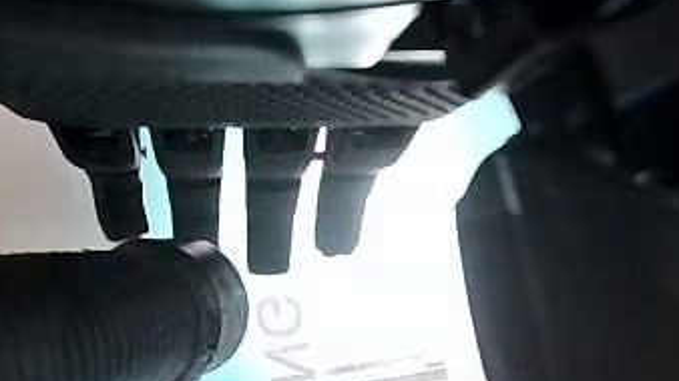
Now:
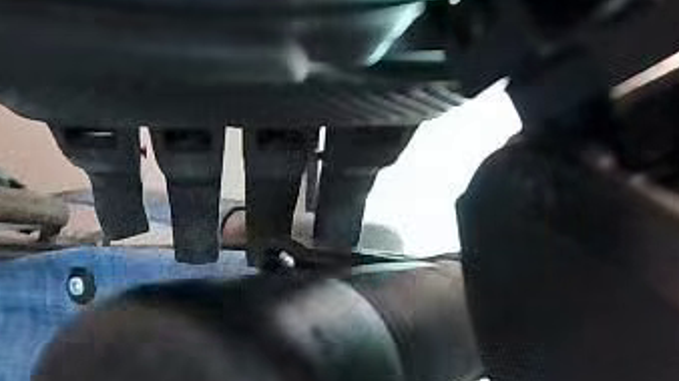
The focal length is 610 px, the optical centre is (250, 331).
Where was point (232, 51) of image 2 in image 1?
on the gripper
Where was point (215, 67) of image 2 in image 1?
on the gripper
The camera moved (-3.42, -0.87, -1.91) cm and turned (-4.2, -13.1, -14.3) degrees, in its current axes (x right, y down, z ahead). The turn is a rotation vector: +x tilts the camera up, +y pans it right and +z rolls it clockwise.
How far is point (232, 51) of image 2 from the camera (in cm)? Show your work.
Same point in image 1: it moves with the camera, so can't triangulate
Depth ≈ 5.7 cm
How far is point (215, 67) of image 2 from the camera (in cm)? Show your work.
Same point in image 1: it moves with the camera, so can't triangulate
Depth ≈ 6.0 cm
